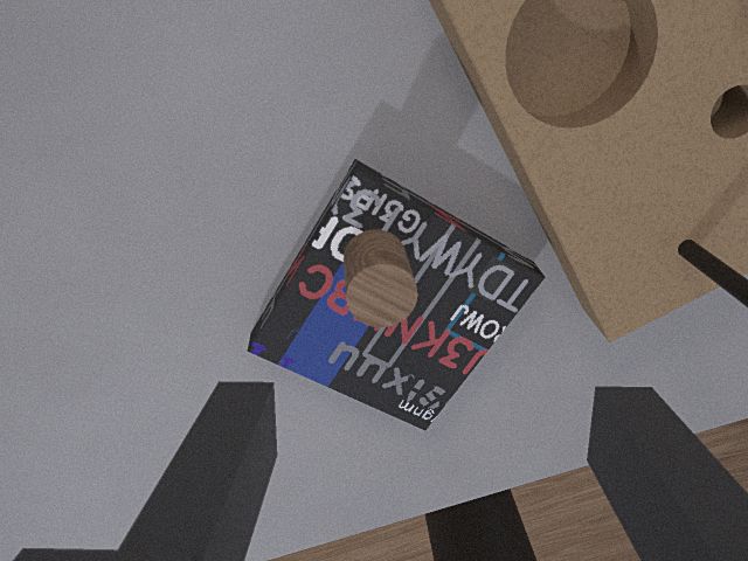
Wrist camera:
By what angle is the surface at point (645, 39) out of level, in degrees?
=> 90
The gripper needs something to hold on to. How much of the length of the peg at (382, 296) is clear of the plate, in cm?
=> 2.4
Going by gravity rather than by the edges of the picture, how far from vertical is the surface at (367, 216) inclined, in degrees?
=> 90
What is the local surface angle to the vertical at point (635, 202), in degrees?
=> 90
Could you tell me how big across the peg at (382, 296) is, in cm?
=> 1.9
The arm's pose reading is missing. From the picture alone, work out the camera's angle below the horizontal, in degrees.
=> 63
